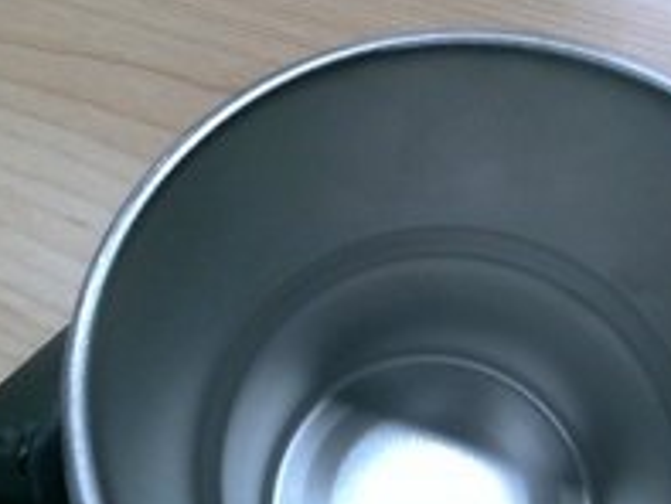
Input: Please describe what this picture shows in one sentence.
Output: The picture shows a close view from above into an empty, round metal vessel with a shiny rim, standing on a light wood-grain surface, with a dark object partly visible at the lower left.
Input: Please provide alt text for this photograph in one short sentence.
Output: A view into an empty metal vessel on a wood-grain surface.
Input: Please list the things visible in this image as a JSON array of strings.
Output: ["round metal vessel", "light wood-grain surface", "dark object at the lower left edge"]
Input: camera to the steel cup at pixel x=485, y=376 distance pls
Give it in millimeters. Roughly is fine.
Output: 122mm
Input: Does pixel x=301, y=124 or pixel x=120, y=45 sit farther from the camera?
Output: pixel x=120, y=45
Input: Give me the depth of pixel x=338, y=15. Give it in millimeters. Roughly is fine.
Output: 204mm
